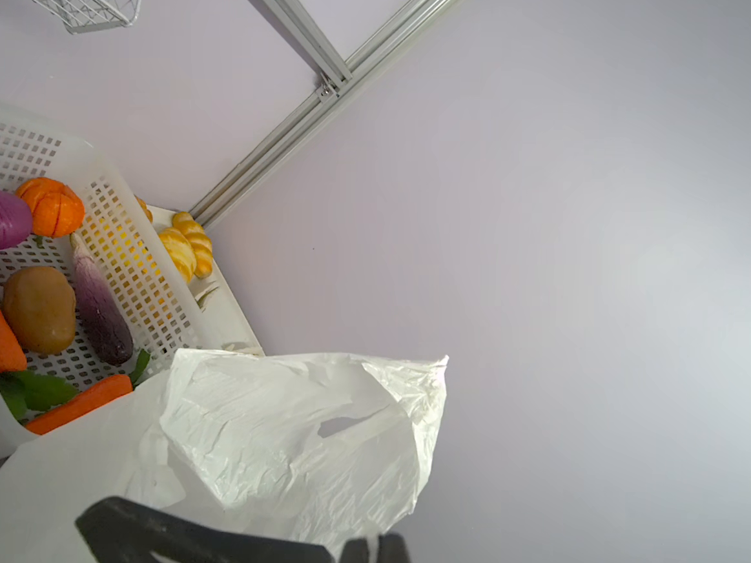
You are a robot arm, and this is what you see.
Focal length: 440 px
[request] If you stood where the camera is, facing the same way, which way, left or right, would you turn your head to look straight at the brown potato?
[reply] Left
[request] If the brown potato swapped spots with whatever lies at the centre of the frame, would the brown potato head right or left?
[reply] Right
